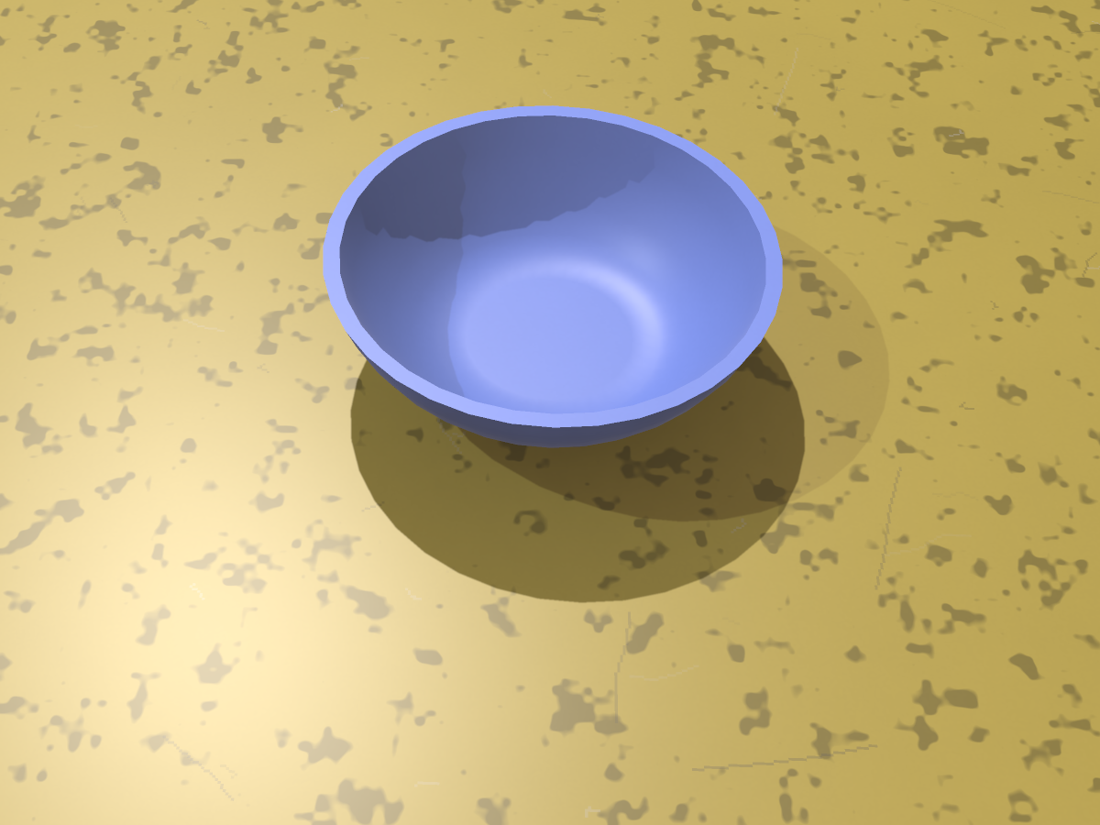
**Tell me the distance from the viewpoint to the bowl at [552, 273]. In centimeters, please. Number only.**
35.3

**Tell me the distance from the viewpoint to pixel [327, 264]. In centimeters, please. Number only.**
32.0

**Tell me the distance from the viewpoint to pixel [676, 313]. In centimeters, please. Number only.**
34.4

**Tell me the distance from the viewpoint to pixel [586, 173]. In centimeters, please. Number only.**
35.4

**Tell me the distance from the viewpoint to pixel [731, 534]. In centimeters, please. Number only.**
31.7

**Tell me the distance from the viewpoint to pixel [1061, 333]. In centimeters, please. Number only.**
35.3

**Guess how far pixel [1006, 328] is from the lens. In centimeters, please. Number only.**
35.3

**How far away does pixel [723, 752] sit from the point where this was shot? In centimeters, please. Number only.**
28.8

